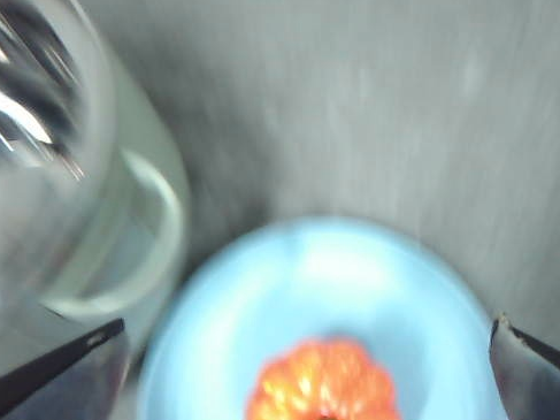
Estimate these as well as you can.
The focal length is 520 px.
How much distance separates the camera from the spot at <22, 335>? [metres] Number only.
0.215
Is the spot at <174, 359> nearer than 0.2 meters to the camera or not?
no
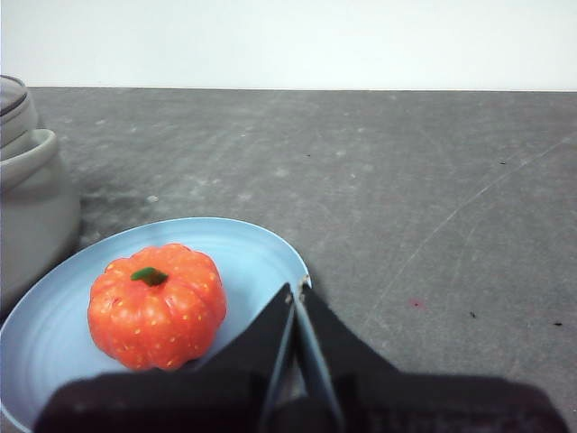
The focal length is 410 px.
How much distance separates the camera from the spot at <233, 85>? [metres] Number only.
0.799
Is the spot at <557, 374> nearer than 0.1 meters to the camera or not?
no
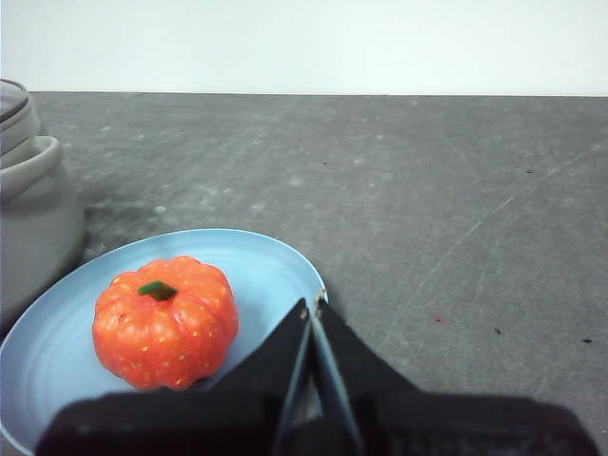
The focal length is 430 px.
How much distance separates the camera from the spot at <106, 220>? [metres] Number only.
0.429
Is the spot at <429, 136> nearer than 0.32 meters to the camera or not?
no
